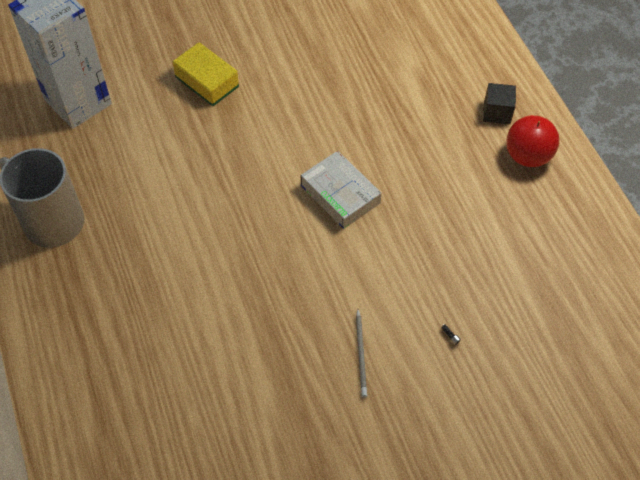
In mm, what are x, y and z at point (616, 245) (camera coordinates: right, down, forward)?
(407, 8, 1261)

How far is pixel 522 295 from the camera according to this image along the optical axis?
1.220 m

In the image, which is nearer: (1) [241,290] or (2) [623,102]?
(1) [241,290]

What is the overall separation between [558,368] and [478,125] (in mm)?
396

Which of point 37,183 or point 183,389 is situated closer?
point 183,389

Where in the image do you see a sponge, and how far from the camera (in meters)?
[206, 74], 1.369 meters

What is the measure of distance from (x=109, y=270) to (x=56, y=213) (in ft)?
0.341

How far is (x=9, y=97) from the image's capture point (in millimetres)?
1391

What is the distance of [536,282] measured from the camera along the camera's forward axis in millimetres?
1230

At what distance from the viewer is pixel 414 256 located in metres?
1.250

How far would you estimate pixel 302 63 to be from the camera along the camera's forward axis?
1430mm

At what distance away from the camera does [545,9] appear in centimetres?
244.5

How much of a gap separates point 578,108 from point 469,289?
3.933ft

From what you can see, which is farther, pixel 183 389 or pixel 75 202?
pixel 75 202

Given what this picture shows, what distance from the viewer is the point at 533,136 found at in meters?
1.276

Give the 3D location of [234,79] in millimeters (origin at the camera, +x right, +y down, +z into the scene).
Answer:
(-129, -241, 1381)

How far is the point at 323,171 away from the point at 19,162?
16.06 inches

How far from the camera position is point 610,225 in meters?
1.278

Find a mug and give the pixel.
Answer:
[49, 211]
